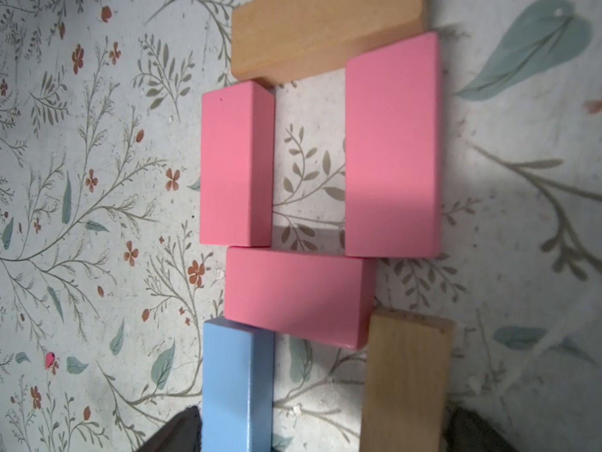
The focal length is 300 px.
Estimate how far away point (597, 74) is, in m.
0.079
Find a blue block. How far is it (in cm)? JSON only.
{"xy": [238, 365], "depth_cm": 12.1}
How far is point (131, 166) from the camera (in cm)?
17.7
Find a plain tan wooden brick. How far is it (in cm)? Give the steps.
Position in the image: (408, 360)
Edges: (362, 417), (441, 425)
Apparent size = sqrt((441 - 362)**2 + (425 - 417)**2) = 79 px
True size ~ 2.5 cm
Depth = focal length * true size / apparent size = 300 * 2.5 / 79 = 9.5 cm
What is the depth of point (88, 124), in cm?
19.8
